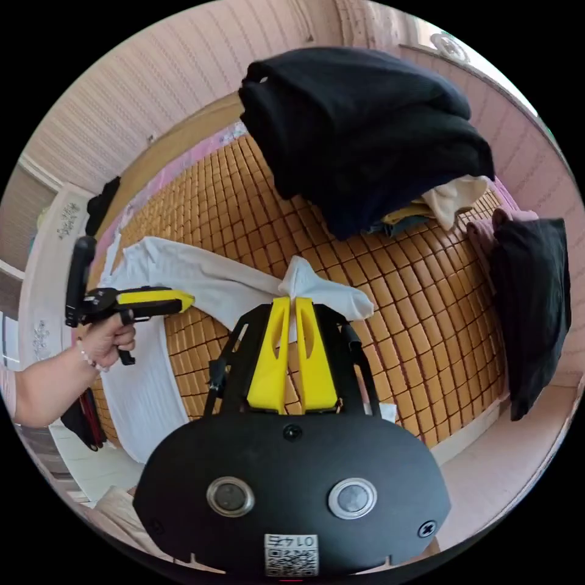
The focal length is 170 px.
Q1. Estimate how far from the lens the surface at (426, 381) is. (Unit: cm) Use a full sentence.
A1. The estimated depth of the surface at (426, 381) from the camera is 18.3 centimetres.

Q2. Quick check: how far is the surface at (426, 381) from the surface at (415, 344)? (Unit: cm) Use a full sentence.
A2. A straight line from the surface at (426, 381) to the surface at (415, 344) would be 6.2 centimetres long.

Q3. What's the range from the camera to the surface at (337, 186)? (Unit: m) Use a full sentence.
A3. In this image, the depth of the surface at (337, 186) is roughly 0.127 metres.

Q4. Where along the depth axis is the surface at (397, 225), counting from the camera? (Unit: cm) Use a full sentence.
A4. The camera sees the surface at (397, 225) at a depth of 20.1 centimetres.

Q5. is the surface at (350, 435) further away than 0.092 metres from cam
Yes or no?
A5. no

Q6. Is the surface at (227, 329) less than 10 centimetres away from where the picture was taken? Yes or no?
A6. no

